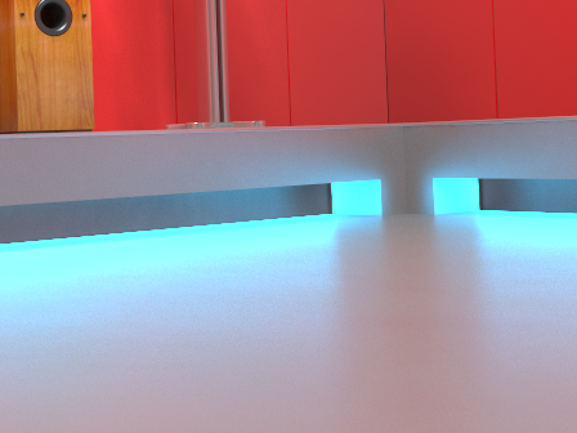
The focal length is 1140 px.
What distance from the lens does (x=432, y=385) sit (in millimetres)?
1059

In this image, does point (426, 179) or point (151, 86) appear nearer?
point (426, 179)

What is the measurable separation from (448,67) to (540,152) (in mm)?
1267

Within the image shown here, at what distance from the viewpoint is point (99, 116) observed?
3.49 meters

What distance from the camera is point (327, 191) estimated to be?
3.33 meters

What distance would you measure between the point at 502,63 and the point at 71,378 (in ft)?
10.1

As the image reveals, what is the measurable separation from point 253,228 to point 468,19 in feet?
5.11

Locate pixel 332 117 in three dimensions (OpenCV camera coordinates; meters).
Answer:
(0.16, -0.36, 4.17)

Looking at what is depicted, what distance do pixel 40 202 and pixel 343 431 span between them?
1676 millimetres

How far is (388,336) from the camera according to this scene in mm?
1310

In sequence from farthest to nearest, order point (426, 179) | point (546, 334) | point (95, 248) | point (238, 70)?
1. point (238, 70)
2. point (426, 179)
3. point (95, 248)
4. point (546, 334)

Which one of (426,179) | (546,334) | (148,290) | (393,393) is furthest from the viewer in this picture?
(426,179)

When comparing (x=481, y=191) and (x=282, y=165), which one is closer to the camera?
(x=282, y=165)

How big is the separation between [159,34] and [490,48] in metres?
1.16

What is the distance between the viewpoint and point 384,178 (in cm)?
320

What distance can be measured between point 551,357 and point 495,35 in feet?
9.61

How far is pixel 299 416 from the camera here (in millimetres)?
950

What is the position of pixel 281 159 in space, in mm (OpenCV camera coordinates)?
(-19, -147, 2937)

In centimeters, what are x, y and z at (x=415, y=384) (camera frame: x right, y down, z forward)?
(11, 15, 106)

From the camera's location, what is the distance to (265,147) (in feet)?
9.52

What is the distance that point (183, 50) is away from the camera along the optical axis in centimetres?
370

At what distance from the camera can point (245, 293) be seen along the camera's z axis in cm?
169

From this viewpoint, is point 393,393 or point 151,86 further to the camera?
point 151,86
